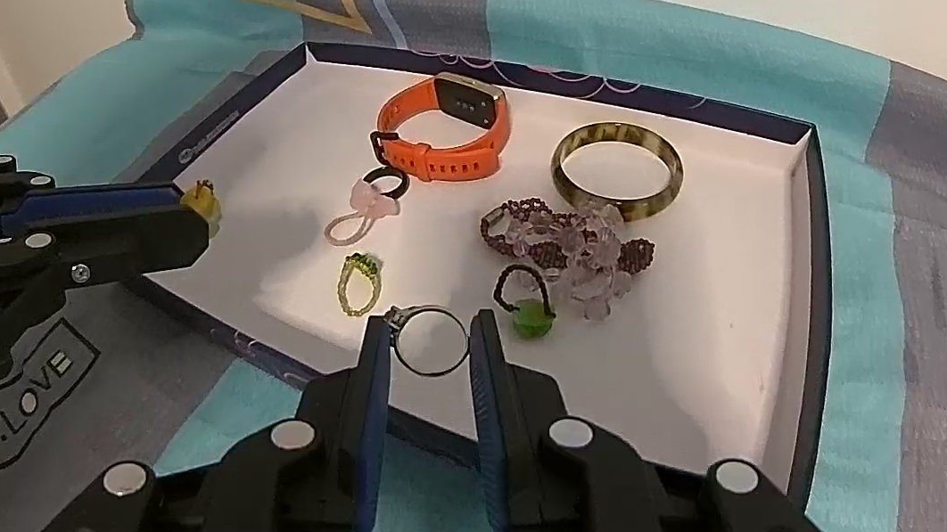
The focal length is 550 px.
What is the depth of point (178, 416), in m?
0.18
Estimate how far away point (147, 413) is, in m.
0.18
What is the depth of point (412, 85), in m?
0.31
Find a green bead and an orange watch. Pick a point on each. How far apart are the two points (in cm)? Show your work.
Green bead: at (529, 319), depth ~ 18.6 cm
Orange watch: at (474, 102), depth ~ 27.7 cm
Gap across the image ~ 9.2 cm
Depth gap = 27.7 - 18.6 = 9.1 cm
Distance = sqrt(gap across the image**2 + depth gap**2) = sqrt(9.2**2 + 9.1**2) = 12.9 cm
